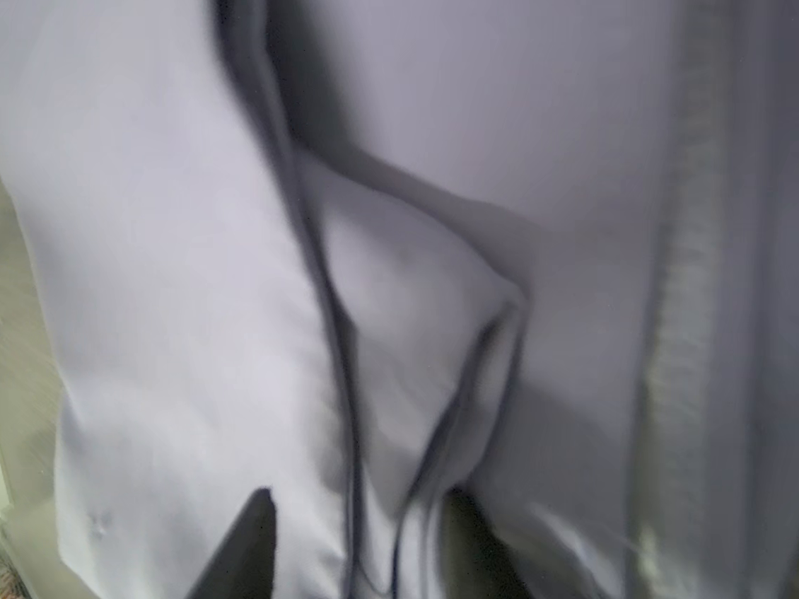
<question>The skirt seen at 450,33 is the target. How far do I shift sideways and vertically to align? Report lengths in inches.</question>
<answer>right by 0.4, then up by 3.2</answer>
<question>Forward distance along the gripper's axis, fingertips to the skirt seen at 450,33? Report lengths in inches. Just the number.</question>
<answer>0.4</answer>
